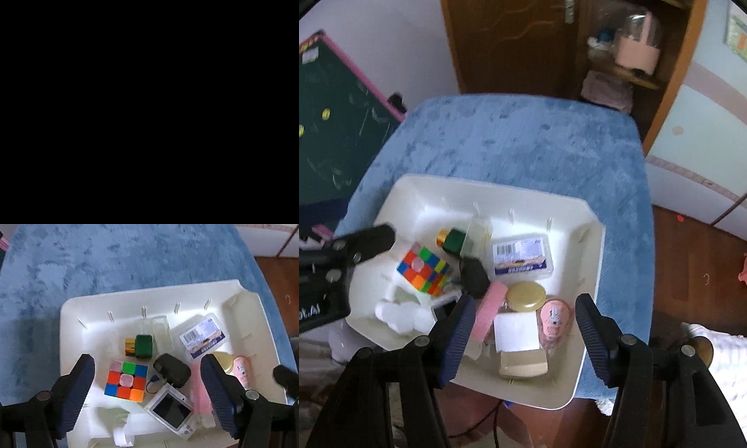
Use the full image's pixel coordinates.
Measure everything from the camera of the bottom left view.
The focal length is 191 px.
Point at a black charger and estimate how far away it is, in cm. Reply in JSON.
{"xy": [172, 370], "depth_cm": 28.1}
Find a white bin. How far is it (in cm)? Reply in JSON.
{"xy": [71, 337], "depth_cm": 27.7}
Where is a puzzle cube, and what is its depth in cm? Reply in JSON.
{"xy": [127, 381], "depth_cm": 24.6}
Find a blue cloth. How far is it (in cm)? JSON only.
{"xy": [127, 247], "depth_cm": 41.7}
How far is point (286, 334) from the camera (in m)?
0.33
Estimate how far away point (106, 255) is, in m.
0.41
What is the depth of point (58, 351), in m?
0.31
